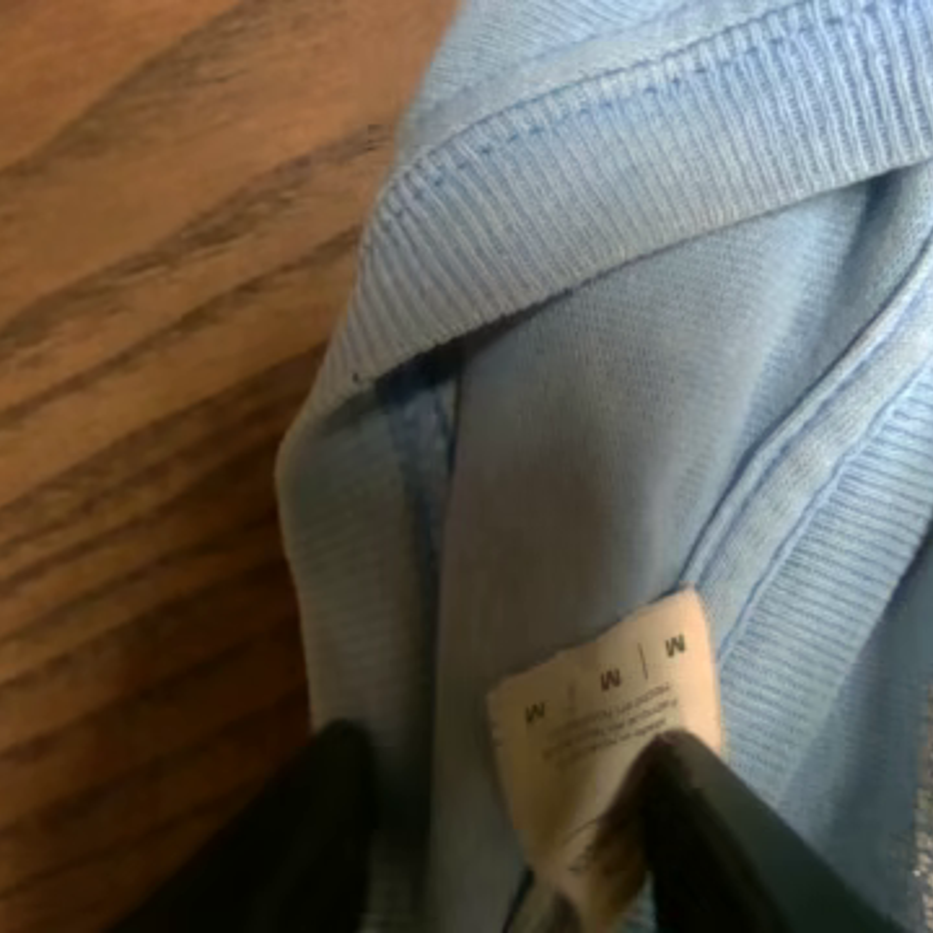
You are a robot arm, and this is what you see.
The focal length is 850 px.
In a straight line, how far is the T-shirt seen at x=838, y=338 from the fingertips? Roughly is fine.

Estimated at 6cm.

